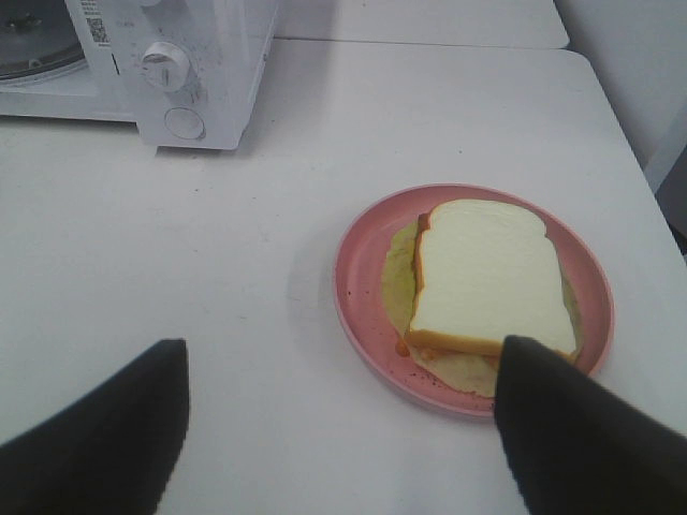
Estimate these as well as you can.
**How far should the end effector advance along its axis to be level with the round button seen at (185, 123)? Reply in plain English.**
411 millimetres or so.

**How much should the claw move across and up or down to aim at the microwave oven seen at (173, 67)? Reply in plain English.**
About 132 millimetres left and 44 millimetres up.

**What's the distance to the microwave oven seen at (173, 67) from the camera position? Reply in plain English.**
That's 443 millimetres.

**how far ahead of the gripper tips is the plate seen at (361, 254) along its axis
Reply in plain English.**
I'd say 307 millimetres.

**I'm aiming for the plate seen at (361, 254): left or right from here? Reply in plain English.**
Confirmed: right.

